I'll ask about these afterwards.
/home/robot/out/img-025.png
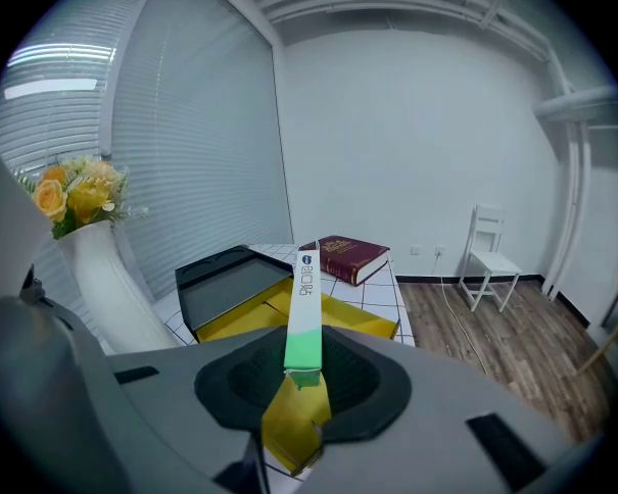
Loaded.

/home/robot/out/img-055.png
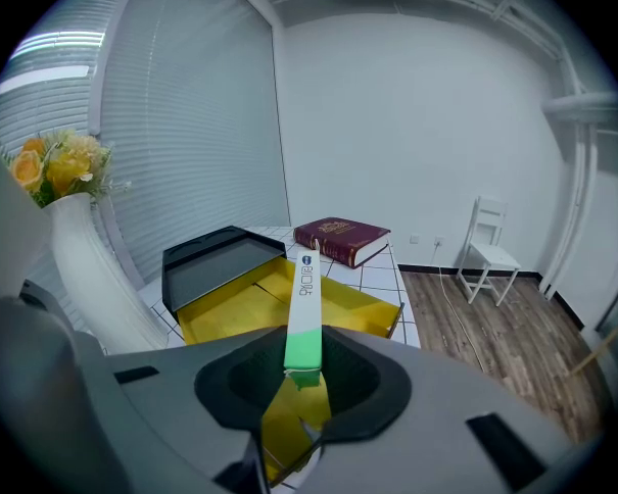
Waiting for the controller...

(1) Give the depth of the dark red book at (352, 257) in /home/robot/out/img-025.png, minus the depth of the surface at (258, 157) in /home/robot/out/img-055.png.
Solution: -44.7 cm
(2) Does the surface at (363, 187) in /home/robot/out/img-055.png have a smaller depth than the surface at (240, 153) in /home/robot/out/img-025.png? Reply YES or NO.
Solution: NO
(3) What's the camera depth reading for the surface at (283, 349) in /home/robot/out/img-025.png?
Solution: 9.0 cm
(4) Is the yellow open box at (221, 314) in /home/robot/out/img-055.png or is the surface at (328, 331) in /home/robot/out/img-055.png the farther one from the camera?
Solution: the yellow open box at (221, 314) in /home/robot/out/img-055.png
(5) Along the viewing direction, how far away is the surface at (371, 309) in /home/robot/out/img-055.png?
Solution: 18.5 cm
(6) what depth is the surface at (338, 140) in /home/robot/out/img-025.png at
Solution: 108.3 cm
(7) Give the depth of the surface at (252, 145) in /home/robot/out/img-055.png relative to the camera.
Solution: 76.1 cm
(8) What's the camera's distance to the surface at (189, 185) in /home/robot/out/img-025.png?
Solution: 45.9 cm
